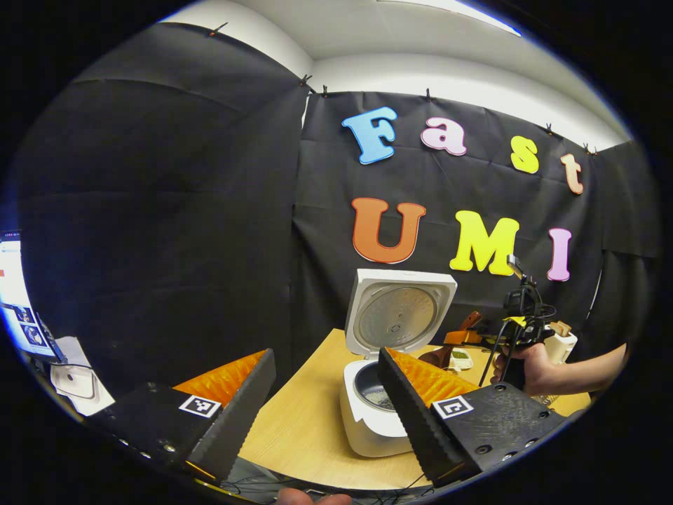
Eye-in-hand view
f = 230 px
The spot at pixel (205, 386) is at a depth of 3.1 inches.
The camera sees the spot at pixel (444, 241) at a depth of 34.3 inches.
The camera is separated from the spot at pixel (403, 358) by 4.8 inches.
For the spot at pixel (376, 358) versus the spot at pixel (399, 275), closer to the camera is the spot at pixel (399, 275).
The z-distance from the camera to the spot at pixel (355, 384) is 14.3 inches.
